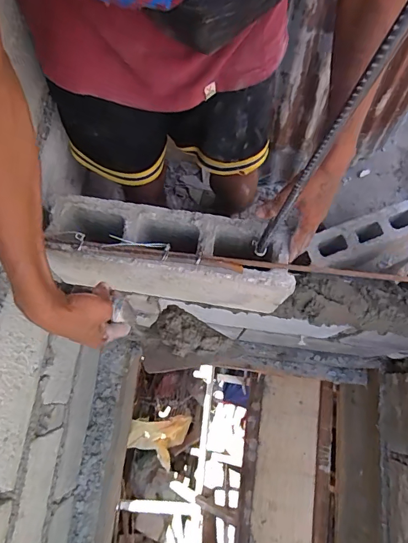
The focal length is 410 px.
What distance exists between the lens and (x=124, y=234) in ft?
1.968

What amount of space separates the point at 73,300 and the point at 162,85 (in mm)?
301

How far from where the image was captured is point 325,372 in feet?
4.248

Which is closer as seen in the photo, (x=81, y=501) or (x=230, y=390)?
(x=81, y=501)

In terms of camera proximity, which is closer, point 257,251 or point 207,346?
point 207,346

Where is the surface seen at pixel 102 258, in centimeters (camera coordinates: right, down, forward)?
(-14.7, -1.9, 59.2)

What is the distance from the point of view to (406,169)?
1443mm

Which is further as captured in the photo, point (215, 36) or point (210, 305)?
point (210, 305)

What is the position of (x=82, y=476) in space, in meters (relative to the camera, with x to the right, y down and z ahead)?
(-0.322, 0.544, 1.079)

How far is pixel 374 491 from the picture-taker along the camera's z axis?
117.2cm

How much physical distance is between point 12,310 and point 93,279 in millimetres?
151

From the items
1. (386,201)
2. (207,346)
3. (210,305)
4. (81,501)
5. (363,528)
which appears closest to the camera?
(207,346)

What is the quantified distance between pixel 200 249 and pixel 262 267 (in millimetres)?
94

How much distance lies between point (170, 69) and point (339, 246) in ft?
2.482

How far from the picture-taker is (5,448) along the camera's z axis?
25.00 inches

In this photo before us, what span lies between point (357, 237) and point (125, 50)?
833 mm

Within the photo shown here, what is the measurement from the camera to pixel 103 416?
44.78 inches

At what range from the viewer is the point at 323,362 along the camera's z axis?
1226mm

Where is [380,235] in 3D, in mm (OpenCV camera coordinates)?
(496, -100, 1147)

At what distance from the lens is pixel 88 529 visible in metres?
1.080

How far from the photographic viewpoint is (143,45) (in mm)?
487

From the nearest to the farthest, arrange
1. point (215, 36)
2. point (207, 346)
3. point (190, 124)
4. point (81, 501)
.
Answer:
point (215, 36), point (207, 346), point (190, 124), point (81, 501)

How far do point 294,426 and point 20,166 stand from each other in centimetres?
139.0
